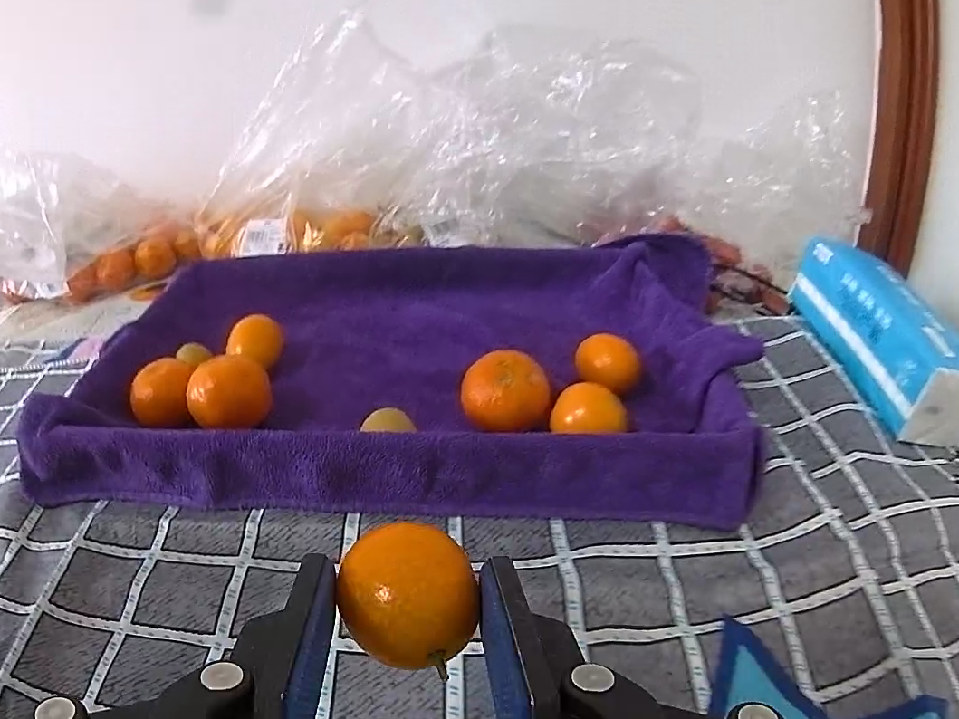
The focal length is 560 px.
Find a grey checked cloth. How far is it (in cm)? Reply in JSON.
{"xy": [97, 608], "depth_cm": 19.5}
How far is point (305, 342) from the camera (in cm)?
34.2
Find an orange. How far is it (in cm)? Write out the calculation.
Pixel: (404, 583)
Edges: (407, 523), (407, 668)
Apparent size = 668 - 523 = 145 px
Real size ≈ 3.1 cm
Depth = focal length * real size / apparent size = 560 * 3.1 / 145 = 12.0 cm
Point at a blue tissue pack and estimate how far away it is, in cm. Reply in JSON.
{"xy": [857, 301], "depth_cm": 26.1}
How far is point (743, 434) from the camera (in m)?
0.20
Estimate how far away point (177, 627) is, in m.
0.19
